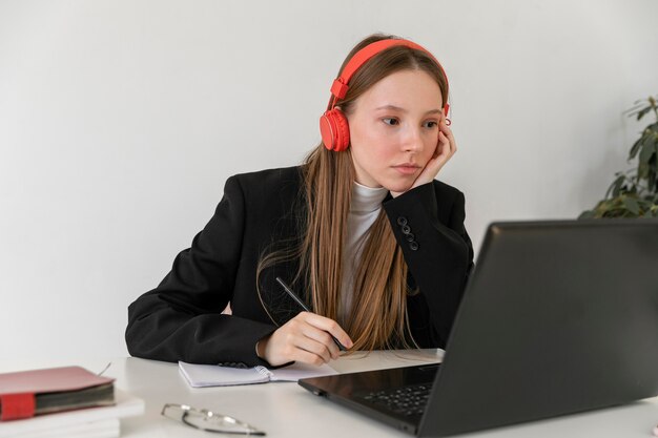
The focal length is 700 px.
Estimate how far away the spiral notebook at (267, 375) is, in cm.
116.4
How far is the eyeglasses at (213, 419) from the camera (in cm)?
87.6
